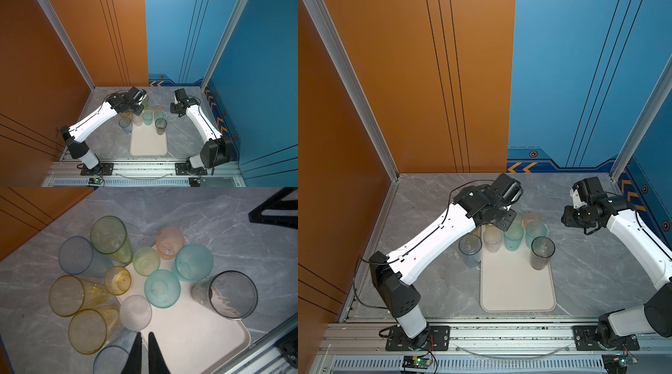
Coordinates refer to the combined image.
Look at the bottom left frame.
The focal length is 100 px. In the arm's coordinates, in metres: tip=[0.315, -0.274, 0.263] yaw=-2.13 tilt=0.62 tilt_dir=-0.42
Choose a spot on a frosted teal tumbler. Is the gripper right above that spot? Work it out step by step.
Frosted teal tumbler: at (161, 288)
Spot straight below the gripper: (150, 312)
Gap right in the image ≈ 0.027 m
Gap up in the image ≈ 0.050 m
Image right, in the arm's axes = (cos(yaw), sin(yaw)) = (cos(-2.13), sin(-2.13)) = (-0.531, -0.848)
Image up, in the arm's axes = (-sin(yaw), cos(yaw)) = (0.848, -0.531)
Move = gap right × image right + gap up × image up = 0.027 × (-0.531, -0.848) + 0.050 × (0.848, -0.531) = (0.028, -0.049) m
Target = tip + move = (0.315, -0.274) + (0.028, -0.049) = (0.343, -0.323) m
Length of the move = √(0.028² + (-0.049)²) = 0.056 m
Lined up (within 0.02 m)? 0.056 ≥ 0.02, so no
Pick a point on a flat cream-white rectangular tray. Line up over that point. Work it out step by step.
Flat cream-white rectangular tray: at (193, 341)
Spot straight below the gripper: (150, 312)
Gap right in the image ≈ 0.127 m
Gap up in the image ≈ -0.089 m
Image right, in the arm's axes = (cos(yaw), sin(yaw)) = (cos(-2.13), sin(-2.13)) = (-0.531, -0.848)
Image up, in the arm's axes = (-sin(yaw), cos(yaw)) = (0.848, -0.531)
Move = gap right × image right + gap up × image up = 0.127 × (-0.531, -0.848) + (-0.089) × (0.848, -0.531) = (-0.143, -0.060) m
Target = tip + move = (0.315, -0.274) + (-0.143, -0.060) = (0.172, -0.334) m
Length of the move = √((-0.143)² + (-0.060)²) = 0.155 m
Lined up before moving (within 0.02 m)? 0.155 ≥ 0.02, so no
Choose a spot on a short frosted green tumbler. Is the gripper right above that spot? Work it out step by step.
Short frosted green tumbler: at (146, 261)
Spot straight below the gripper: (150, 312)
Gap right in the image ≈ -0.010 m
Gap up in the image ≈ 0.119 m
Image right, in the arm's axes = (cos(yaw), sin(yaw)) = (cos(-2.13), sin(-2.13)) = (-0.531, -0.848)
Image up, in the arm's axes = (-sin(yaw), cos(yaw)) = (0.848, -0.531)
Move = gap right × image right + gap up × image up = -0.010 × (-0.531, -0.848) + 0.119 × (0.848, -0.531) = (0.106, -0.055) m
Target = tip + move = (0.315, -0.274) + (0.106, -0.055) = (0.421, -0.329) m
Length of the move = √(0.106² + (-0.055)²) = 0.119 m
Lined up (within 0.02 m)? 0.119 ≥ 0.02, so no
